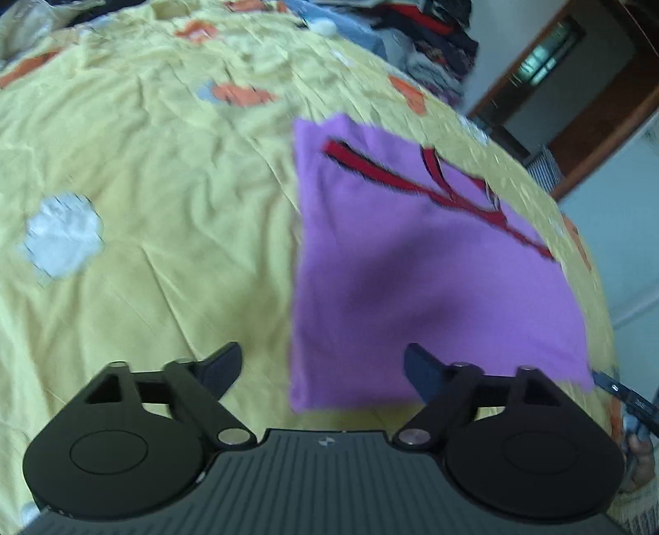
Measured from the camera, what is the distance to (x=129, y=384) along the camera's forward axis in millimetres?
73

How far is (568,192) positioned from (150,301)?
5.724 ft

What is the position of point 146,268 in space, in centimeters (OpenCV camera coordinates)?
(-11.0, -0.4, 16.6)

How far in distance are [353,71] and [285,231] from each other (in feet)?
1.33

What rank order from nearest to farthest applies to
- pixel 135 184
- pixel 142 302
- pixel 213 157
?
pixel 142 302 < pixel 135 184 < pixel 213 157

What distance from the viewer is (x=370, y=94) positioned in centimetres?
42.8

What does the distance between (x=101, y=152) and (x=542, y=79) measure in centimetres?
430.2

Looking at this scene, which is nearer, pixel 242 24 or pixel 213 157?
pixel 213 157

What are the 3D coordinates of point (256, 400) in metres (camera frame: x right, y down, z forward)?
(-0.039, 0.071, 0.161)

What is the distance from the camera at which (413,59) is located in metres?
1.49

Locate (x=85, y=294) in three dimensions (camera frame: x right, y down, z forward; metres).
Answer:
(-0.142, 0.012, 0.140)

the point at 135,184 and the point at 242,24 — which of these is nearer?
the point at 135,184

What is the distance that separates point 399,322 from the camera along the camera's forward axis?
0.744 ft

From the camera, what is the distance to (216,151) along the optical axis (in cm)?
23.1

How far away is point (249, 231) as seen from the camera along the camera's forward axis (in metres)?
0.21

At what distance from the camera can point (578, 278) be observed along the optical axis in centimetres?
49.7

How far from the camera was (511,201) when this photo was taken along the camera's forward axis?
0.48m

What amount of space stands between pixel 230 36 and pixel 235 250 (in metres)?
0.39

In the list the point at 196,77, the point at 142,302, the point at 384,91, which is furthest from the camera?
the point at 384,91

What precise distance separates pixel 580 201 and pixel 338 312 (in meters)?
1.57

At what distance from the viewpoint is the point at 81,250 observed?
14.9 cm

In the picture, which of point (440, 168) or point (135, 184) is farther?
point (440, 168)

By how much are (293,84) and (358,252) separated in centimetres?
25.2
